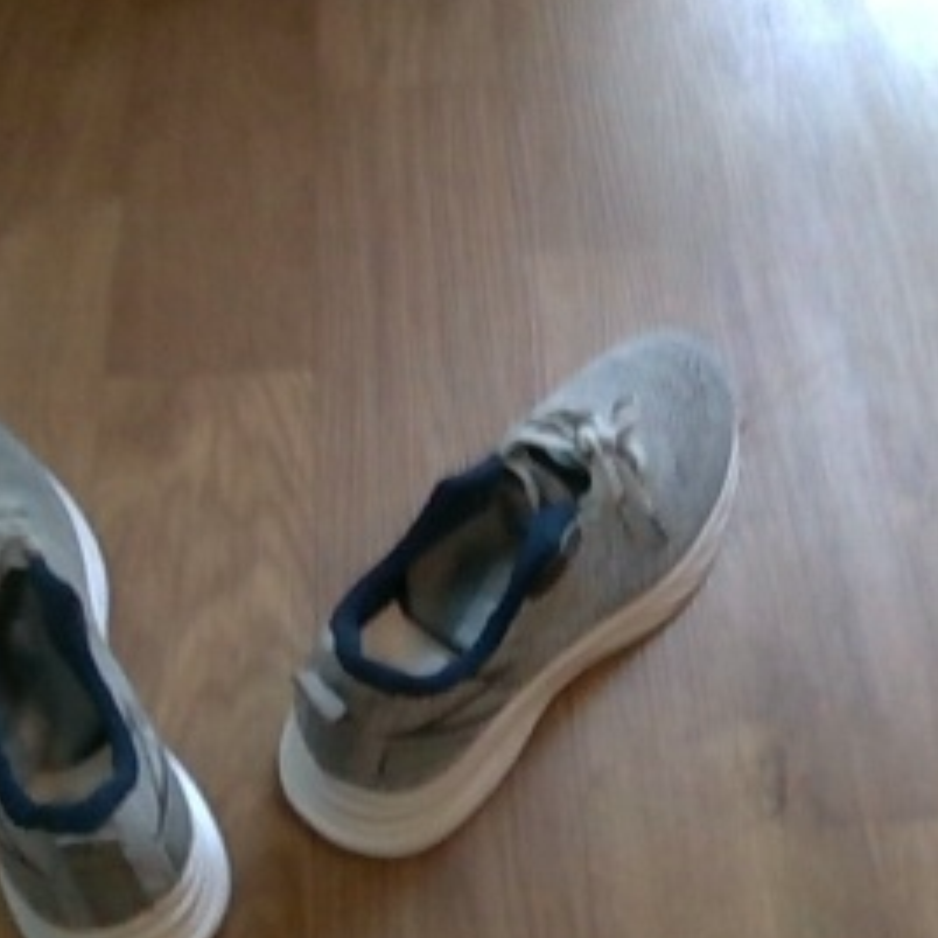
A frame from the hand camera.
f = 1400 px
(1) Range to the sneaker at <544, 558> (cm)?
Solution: 50.0 centimeters
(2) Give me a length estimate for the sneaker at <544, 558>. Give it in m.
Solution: 0.260 meters
